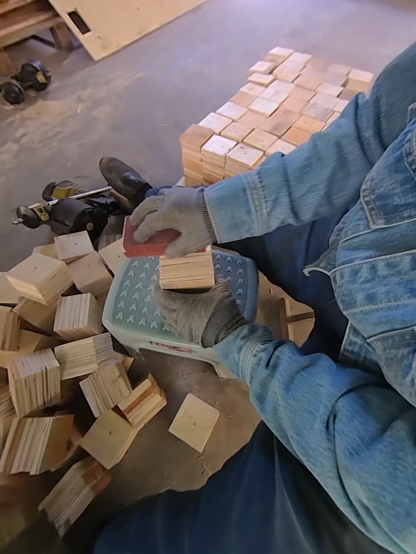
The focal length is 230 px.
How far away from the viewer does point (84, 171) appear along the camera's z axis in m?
1.090

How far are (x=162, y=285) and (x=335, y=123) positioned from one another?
336 millimetres

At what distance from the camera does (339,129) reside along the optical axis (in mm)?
291

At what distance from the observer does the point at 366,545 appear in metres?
0.208

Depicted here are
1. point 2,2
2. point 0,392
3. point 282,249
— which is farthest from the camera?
point 2,2

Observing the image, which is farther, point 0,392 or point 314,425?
point 0,392

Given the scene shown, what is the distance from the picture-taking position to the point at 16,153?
45.85 inches

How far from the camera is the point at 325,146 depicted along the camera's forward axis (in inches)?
11.68

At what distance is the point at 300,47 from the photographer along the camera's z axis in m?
1.793

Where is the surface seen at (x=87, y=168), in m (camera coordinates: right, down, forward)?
(-0.570, -0.513, 1.090)

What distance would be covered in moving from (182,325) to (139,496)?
1.778 ft

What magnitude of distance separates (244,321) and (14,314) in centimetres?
58.4

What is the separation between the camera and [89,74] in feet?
4.976

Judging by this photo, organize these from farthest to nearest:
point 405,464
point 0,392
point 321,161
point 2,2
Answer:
point 2,2
point 0,392
point 321,161
point 405,464

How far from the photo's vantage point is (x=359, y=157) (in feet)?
0.931

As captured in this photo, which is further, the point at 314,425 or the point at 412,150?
the point at 314,425

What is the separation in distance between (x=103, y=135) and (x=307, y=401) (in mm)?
1460

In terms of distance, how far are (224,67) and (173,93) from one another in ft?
1.696

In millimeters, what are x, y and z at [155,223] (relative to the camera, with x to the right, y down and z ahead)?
(-79, -81, 347)

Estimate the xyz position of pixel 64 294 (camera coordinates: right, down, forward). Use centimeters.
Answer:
(-39.0, 4.8, 62.5)

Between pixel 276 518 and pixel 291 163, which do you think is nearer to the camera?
pixel 276 518

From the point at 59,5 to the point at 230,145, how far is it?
1.832 m

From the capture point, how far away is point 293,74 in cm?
100.5
